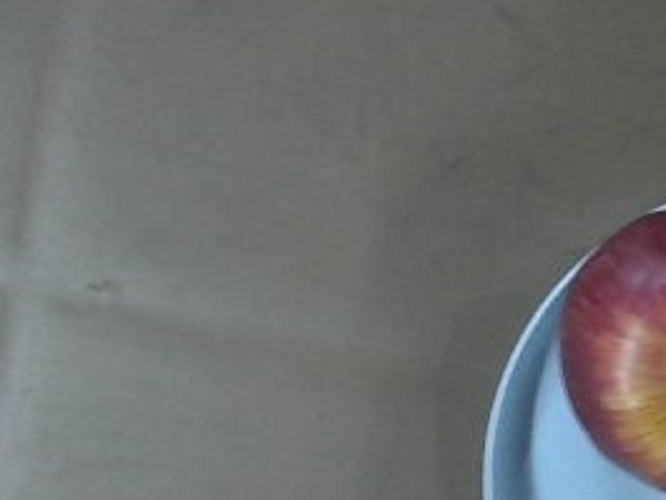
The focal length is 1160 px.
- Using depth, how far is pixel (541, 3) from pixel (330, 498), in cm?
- 16.8 cm.
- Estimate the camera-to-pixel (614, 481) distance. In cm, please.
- 35.2 cm.
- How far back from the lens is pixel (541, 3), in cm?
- 34.6 cm.
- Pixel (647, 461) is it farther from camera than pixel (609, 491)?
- No.
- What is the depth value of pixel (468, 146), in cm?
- 35.3 cm.
